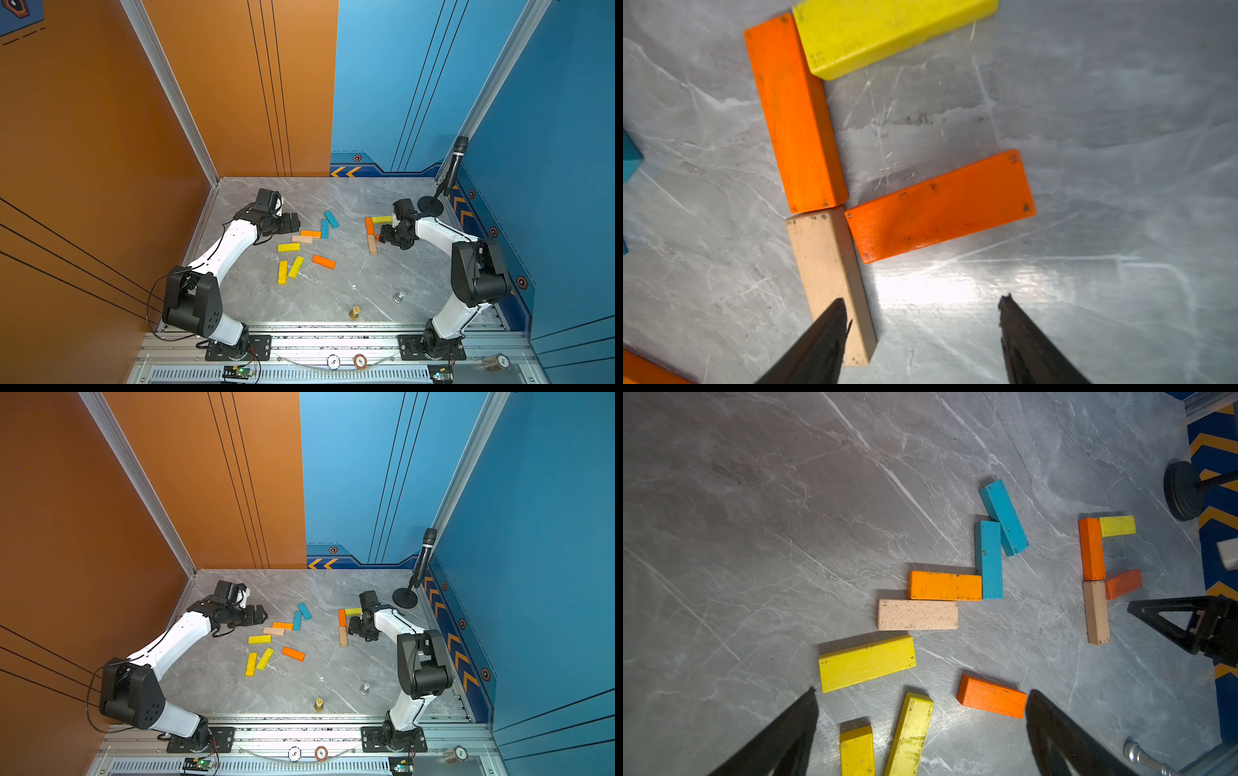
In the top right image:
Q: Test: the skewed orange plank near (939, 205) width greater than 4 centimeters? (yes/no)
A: No.
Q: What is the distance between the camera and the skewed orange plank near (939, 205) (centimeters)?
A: 10.4 centimeters, roughly.
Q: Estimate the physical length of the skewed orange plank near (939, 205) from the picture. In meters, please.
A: About 0.090 meters, I think.
